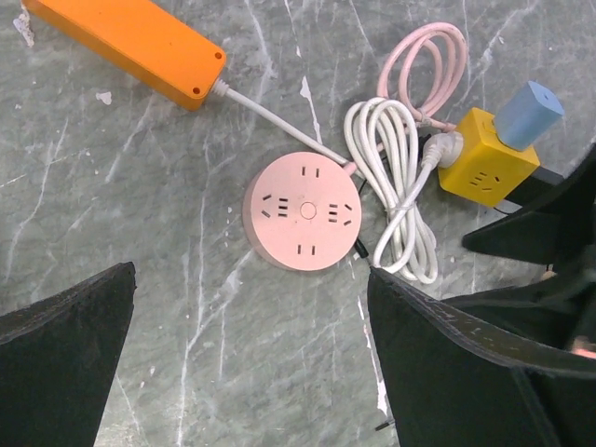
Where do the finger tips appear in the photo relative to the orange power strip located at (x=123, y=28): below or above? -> Below.
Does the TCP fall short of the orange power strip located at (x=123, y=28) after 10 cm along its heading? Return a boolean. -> True
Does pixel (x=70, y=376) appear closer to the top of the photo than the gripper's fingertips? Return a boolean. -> False.
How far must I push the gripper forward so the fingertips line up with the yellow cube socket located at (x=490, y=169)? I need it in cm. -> Around 18.4 cm.
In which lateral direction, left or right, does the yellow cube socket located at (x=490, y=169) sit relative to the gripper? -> Right.
